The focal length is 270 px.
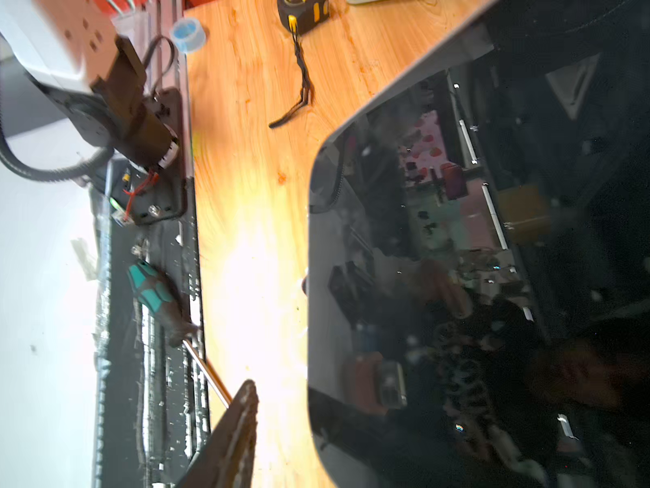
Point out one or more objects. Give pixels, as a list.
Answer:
- glossy phone screen (475,296)

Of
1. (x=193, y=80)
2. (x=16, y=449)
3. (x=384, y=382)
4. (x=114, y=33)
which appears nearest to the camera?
(x=384, y=382)

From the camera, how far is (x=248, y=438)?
0.08m

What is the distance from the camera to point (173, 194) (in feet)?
1.13

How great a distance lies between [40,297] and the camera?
331 millimetres

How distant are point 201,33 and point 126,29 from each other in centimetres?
16.8

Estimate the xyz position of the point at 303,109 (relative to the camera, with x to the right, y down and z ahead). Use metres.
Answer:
(-0.031, -0.171, 0.366)

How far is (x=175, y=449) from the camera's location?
27.1cm

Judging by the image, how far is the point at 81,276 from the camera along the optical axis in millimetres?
332

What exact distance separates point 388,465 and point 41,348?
0.44 m

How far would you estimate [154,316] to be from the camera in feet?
0.94

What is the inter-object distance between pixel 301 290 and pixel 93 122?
0.26 m

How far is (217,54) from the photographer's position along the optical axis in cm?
41.5

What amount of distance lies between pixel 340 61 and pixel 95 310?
1.450ft

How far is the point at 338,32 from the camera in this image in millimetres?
397

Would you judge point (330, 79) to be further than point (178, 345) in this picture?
Yes

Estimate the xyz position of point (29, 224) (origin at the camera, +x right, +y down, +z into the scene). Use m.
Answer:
(-0.425, -0.026, 0.364)

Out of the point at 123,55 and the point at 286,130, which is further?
the point at 286,130
